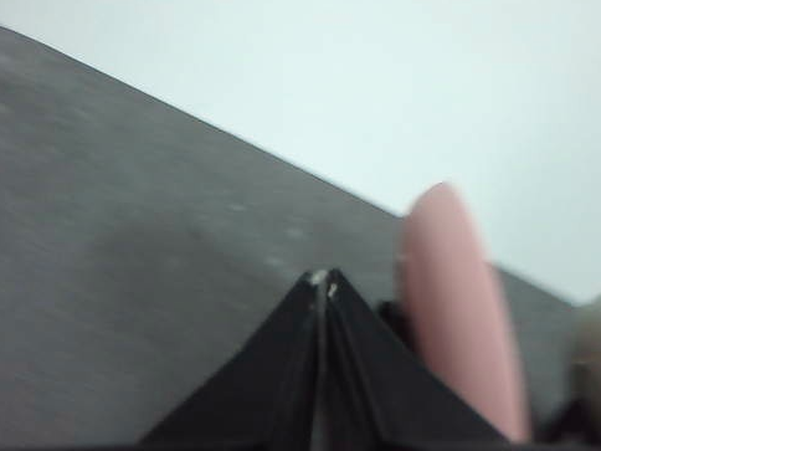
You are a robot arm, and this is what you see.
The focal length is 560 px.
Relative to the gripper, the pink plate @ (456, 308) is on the right.
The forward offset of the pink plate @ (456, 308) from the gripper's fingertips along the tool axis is 10.1 centimeters.
